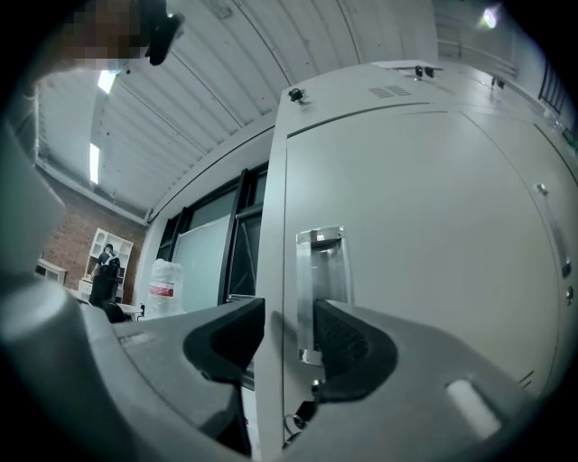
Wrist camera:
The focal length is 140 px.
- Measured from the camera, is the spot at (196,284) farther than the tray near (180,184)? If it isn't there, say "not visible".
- not visible
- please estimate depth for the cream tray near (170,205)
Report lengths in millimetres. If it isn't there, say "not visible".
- not visible
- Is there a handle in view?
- yes
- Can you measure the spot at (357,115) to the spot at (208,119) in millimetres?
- 1937mm
